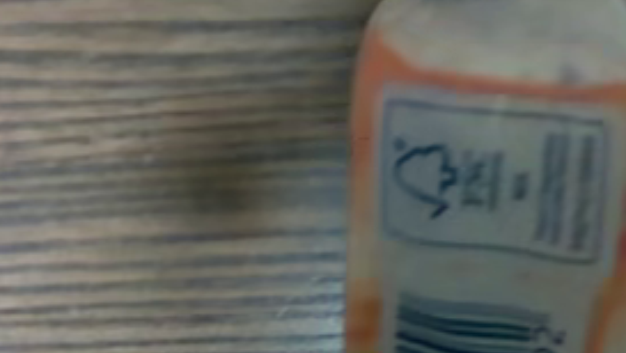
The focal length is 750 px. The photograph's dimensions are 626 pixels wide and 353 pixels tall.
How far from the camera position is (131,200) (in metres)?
0.123

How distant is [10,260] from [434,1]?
0.095 metres

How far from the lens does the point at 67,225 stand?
0.127 meters

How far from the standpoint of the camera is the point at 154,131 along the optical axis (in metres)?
0.117

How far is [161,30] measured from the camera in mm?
111

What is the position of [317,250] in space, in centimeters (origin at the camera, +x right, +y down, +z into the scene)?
(0.1, 1.1, 11.9)

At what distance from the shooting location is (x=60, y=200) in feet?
0.411

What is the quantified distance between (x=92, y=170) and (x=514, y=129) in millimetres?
86

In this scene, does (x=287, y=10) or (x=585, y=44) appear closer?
(x=585, y=44)

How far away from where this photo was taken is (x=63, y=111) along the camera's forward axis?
0.119m

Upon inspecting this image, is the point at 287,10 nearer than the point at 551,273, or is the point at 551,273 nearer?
the point at 551,273

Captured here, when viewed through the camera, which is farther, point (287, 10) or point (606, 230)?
point (287, 10)

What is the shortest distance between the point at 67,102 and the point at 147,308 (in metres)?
0.036

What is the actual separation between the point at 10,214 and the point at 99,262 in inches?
0.61

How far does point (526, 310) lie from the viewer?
5.3 centimetres

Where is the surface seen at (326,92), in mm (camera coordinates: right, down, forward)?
(2, -12, 108)

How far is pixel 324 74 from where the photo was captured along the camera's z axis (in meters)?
0.107

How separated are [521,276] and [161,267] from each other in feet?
0.272

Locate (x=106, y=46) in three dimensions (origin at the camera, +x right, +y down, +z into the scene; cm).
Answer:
(-2.9, -1.9, 11.4)

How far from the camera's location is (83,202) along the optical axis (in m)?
0.125
